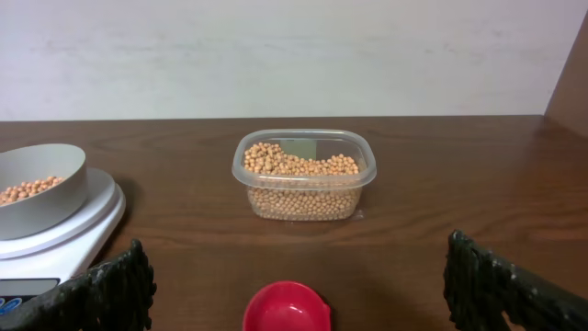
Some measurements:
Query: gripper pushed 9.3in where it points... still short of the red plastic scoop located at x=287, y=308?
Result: Nope
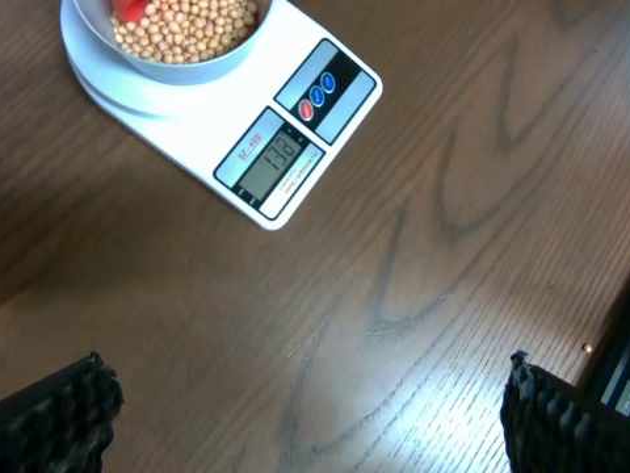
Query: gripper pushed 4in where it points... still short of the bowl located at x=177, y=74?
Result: Yep
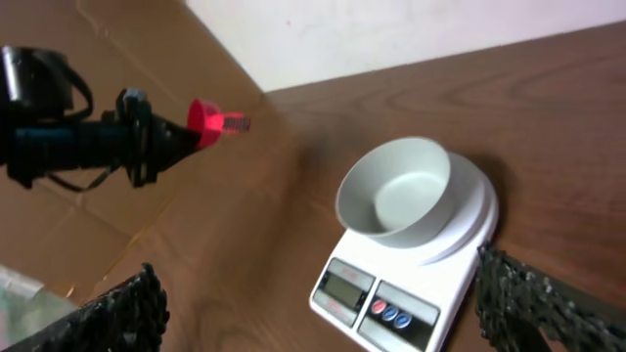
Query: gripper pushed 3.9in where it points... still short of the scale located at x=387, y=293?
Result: Yep
